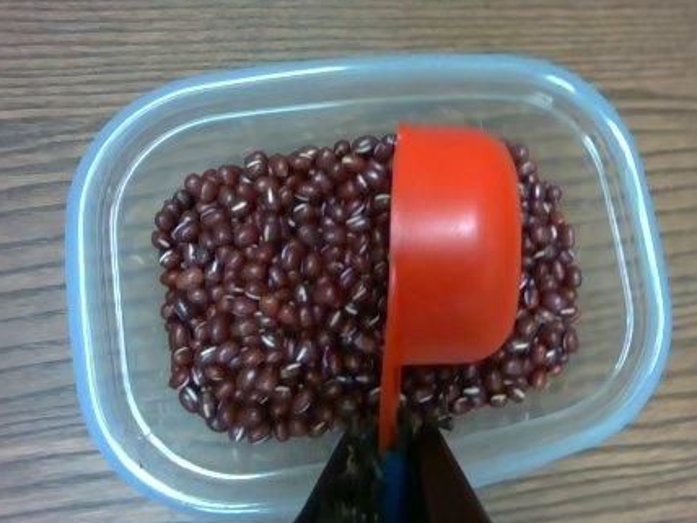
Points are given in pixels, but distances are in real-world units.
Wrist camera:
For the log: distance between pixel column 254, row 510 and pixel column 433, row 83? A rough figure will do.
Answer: approx. 12 cm
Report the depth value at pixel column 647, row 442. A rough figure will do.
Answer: approx. 21 cm
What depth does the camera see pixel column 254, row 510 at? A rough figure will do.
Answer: approx. 13 cm
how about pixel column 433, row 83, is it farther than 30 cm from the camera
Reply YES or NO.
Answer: NO
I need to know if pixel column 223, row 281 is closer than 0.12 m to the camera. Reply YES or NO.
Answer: NO
